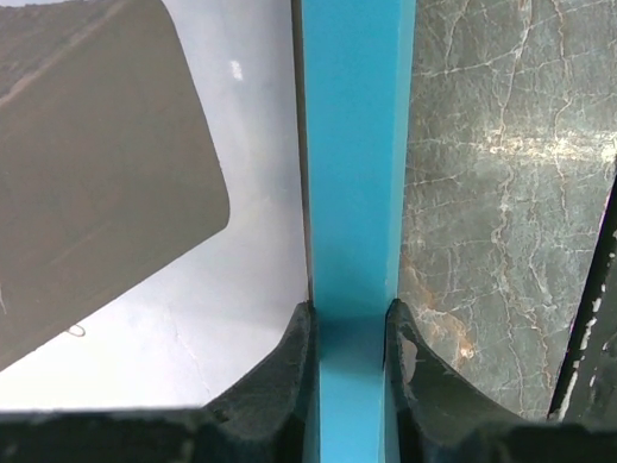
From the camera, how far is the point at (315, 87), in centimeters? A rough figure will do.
10

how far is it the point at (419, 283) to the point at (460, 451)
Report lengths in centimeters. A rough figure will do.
17

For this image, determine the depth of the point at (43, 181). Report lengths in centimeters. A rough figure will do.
20

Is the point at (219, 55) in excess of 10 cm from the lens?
Yes.

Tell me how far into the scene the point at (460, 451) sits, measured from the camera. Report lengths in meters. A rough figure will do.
0.04

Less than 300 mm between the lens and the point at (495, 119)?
Yes.

